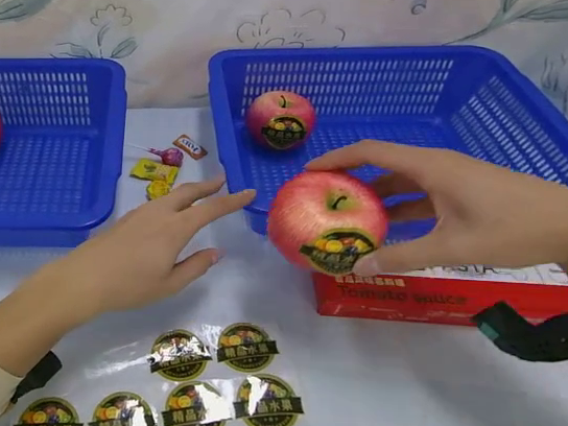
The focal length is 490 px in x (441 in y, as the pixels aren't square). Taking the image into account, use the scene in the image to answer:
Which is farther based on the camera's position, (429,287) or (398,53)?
(398,53)

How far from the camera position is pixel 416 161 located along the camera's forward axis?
356 mm

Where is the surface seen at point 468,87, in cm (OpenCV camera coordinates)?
(22.0, -17.4, 67.6)

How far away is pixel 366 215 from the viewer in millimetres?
364

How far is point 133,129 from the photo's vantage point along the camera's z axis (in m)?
0.613

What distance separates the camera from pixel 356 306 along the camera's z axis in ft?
1.620

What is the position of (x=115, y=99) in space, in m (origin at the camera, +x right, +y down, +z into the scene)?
(-0.176, -0.135, 0.496)

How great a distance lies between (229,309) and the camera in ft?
1.600

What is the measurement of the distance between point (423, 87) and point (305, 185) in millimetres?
389

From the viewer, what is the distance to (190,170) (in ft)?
1.922

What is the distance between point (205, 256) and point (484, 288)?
0.258 m

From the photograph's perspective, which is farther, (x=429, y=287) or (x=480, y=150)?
(x=480, y=150)

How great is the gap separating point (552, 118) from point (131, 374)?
505 millimetres

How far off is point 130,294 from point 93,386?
0.125m

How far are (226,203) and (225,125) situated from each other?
0.132 meters

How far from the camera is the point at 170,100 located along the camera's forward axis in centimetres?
64.0

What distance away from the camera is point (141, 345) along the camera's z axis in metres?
0.439

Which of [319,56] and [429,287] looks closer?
[429,287]

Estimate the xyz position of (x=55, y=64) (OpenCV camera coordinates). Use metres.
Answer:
(-0.269, -0.198, 0.532)

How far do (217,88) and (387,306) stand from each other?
0.953 ft

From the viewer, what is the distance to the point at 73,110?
22.44 inches
